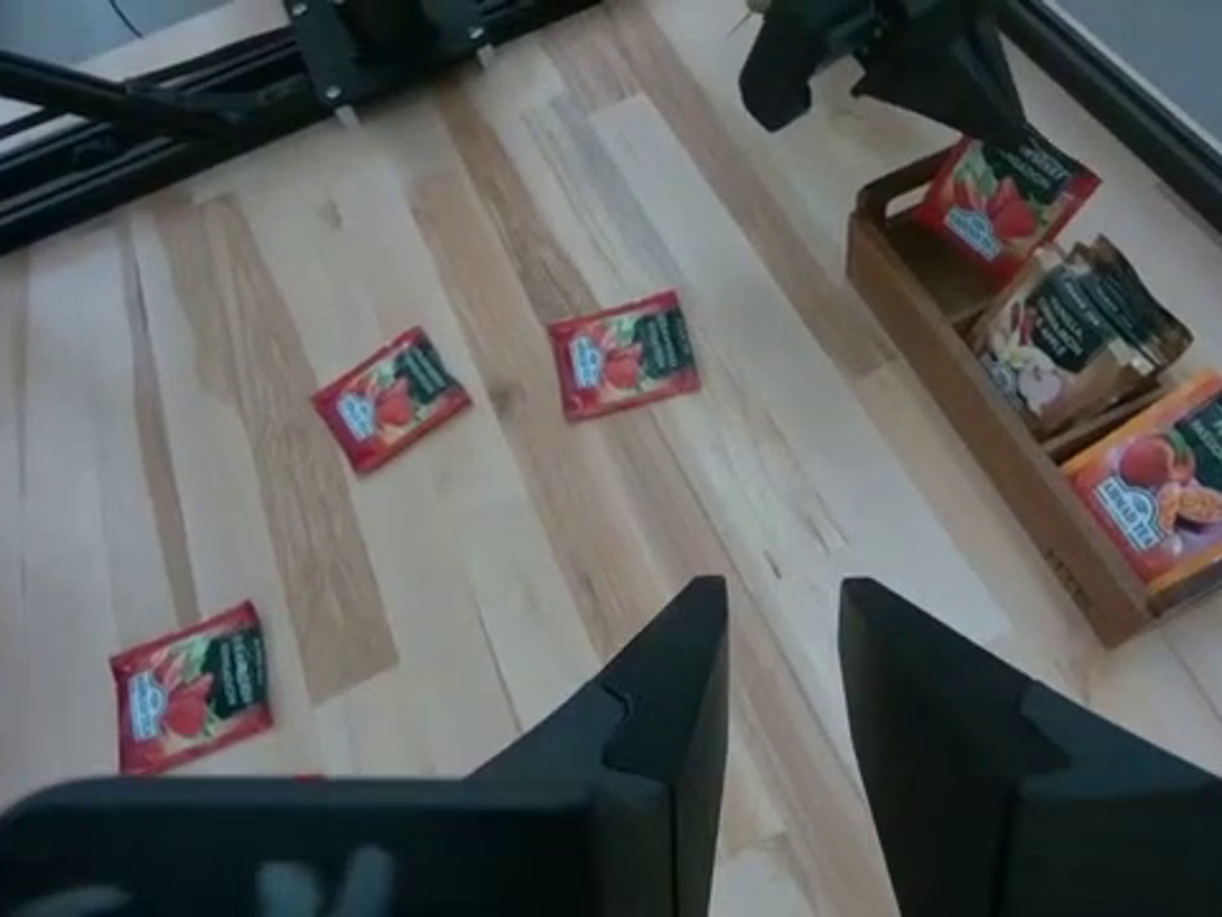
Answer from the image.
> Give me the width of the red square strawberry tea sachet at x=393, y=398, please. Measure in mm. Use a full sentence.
Side to side, the width of the red square strawberry tea sachet at x=393, y=398 is about 70 mm.
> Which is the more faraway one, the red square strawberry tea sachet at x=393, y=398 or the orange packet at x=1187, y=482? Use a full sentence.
Measured from the camera, the farther of the red square strawberry tea sachet at x=393, y=398 and the orange packet at x=1187, y=482 is the red square strawberry tea sachet.
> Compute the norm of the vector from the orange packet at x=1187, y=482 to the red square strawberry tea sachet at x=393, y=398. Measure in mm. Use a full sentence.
From the orange packet at x=1187, y=482 to the red square strawberry tea sachet at x=393, y=398 it is 394 mm.
